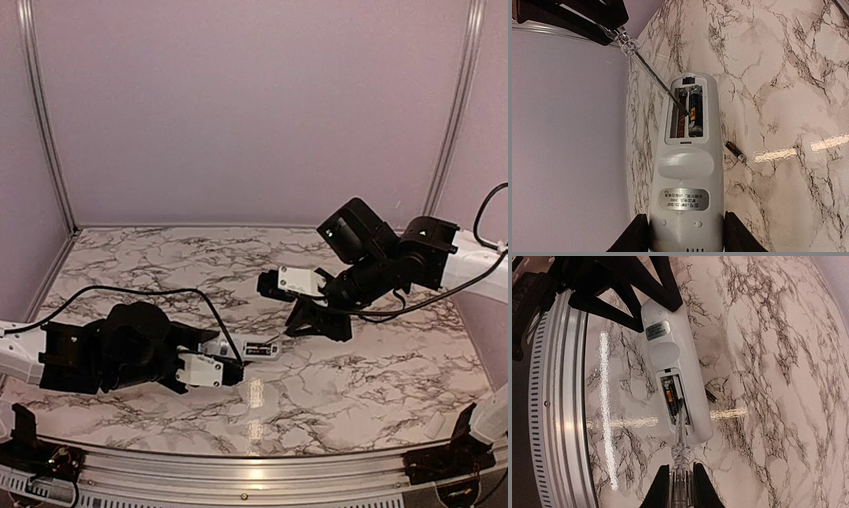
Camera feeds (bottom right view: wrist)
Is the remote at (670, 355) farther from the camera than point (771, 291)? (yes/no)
No.

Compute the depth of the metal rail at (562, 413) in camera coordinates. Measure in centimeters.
The distance from the camera to the metal rail at (562, 413) is 27.4 centimeters.

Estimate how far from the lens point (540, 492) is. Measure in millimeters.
Looking through the camera, point (540, 492) is about 236 millimeters away.

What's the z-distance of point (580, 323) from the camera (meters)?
Point (580, 323) sits 0.310 meters from the camera.

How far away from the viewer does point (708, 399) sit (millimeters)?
Seen from the camera, point (708, 399) lies at a depth of 300 millimeters.

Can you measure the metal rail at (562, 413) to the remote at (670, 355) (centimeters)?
From the metal rail at (562, 413) to the remote at (670, 355) it is 24.8 centimeters.

